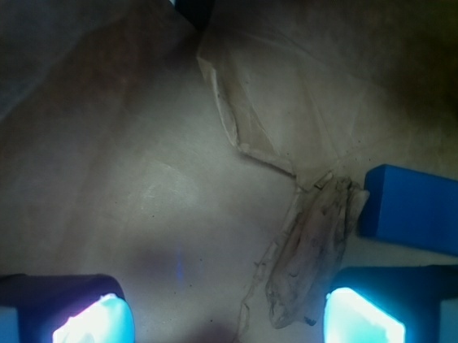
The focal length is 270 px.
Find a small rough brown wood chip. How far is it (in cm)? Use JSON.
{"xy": [310, 248], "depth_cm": 9.7}
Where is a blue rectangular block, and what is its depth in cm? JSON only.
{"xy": [428, 210], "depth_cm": 9.9}
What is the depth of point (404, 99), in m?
0.114
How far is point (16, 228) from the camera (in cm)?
8.8
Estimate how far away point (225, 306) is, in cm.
11.2
